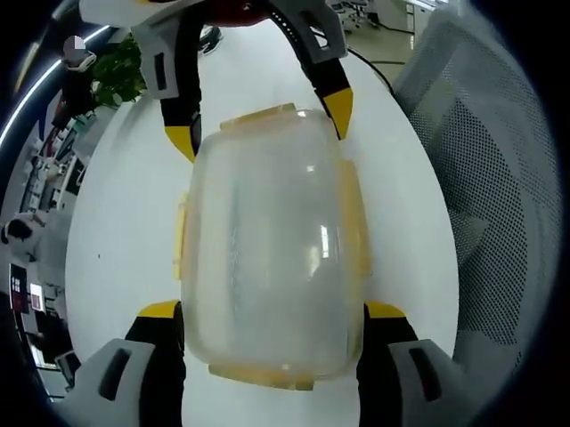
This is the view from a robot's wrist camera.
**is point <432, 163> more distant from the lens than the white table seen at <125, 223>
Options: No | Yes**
No

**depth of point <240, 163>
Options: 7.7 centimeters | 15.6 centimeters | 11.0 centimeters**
15.6 centimeters

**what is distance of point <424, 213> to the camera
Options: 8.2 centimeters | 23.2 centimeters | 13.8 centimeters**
13.8 centimeters

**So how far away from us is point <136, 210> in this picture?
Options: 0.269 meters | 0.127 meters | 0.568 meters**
0.269 meters

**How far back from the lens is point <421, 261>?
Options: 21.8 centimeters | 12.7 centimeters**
12.7 centimeters

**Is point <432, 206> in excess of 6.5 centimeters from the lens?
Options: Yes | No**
Yes

